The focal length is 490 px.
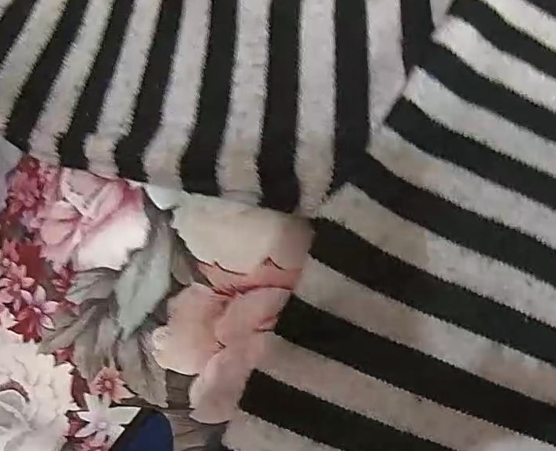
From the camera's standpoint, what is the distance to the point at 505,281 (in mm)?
159

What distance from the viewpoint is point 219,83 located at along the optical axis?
20.3 centimetres

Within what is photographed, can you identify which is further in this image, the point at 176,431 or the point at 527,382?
the point at 176,431

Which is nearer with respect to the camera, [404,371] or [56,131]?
[404,371]

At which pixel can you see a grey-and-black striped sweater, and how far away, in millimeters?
(535,250), 158 millimeters

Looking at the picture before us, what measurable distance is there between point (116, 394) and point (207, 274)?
66 millimetres

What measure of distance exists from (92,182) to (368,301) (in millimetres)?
137

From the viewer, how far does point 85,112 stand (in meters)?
0.203

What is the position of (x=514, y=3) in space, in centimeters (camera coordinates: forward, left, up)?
(17.1, -9.5, 9.8)

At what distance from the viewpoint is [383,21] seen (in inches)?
7.48

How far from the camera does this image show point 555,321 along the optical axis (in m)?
0.151

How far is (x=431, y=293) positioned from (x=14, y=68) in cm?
20.0

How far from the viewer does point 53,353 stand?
0.654 ft

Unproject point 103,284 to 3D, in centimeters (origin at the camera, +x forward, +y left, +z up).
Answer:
(20.2, 7.8, -2.4)

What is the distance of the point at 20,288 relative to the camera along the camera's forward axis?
0.211 m

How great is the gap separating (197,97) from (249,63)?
27 mm

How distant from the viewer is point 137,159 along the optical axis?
19.3 centimetres
